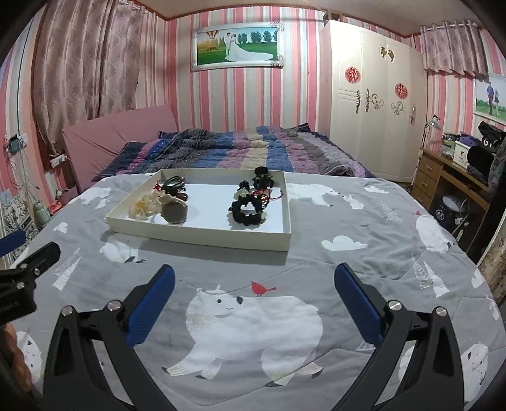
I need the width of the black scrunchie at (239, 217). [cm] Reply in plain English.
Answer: I'd estimate 5.7 cm.
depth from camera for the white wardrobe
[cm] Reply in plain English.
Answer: 166.8 cm, roughly.
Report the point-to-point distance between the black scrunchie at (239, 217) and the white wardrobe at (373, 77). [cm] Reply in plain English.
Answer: roughly 259.0 cm
